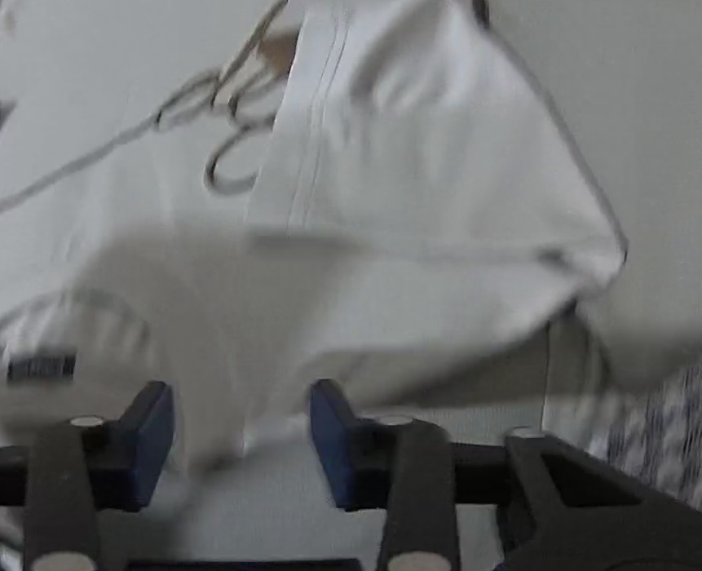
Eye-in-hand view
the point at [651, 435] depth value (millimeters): 148
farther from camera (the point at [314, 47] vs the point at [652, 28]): point at [314, 47]
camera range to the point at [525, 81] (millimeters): 259
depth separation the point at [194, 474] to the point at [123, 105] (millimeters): 117
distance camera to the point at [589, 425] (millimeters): 194
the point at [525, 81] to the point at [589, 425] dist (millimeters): 152
